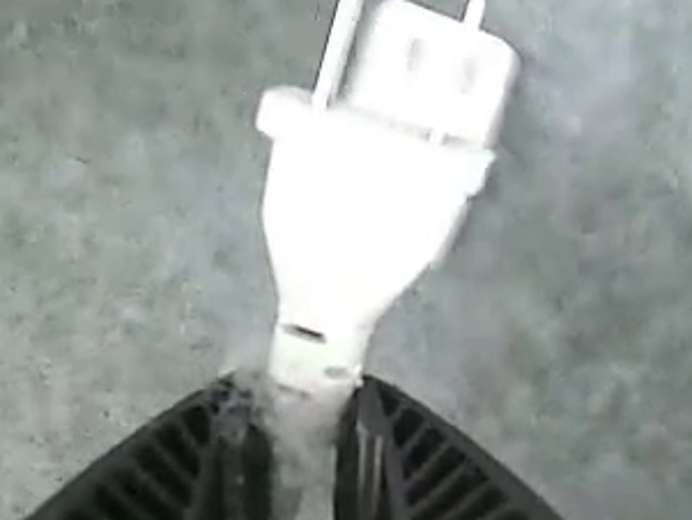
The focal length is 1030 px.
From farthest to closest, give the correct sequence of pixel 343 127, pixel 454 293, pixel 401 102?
pixel 454 293, pixel 401 102, pixel 343 127

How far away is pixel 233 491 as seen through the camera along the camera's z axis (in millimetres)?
117

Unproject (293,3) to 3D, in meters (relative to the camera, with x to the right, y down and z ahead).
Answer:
(-0.011, -0.055, 0.223)

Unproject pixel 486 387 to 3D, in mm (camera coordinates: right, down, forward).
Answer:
(32, 30, 239)

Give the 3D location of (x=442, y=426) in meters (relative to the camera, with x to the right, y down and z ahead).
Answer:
(0.011, 0.020, 0.122)

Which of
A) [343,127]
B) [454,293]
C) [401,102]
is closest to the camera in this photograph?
[343,127]

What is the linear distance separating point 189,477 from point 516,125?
143 millimetres

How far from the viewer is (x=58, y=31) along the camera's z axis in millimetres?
215

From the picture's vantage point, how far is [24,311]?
22.0 cm

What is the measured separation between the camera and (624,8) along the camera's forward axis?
23.5cm

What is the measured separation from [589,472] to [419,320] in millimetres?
56

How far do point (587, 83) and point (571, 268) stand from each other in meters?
0.042

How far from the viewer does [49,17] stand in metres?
0.215

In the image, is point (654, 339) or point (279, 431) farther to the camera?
point (654, 339)

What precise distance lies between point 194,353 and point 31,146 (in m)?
0.055

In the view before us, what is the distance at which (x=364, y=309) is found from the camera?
127mm

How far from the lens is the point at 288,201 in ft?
0.414

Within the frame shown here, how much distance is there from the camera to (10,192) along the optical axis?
21.7 centimetres

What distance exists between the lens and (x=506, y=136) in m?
0.233

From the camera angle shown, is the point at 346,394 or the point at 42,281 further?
the point at 42,281

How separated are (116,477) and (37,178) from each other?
122 mm

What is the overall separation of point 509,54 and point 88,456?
124mm

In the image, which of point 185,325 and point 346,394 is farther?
point 185,325
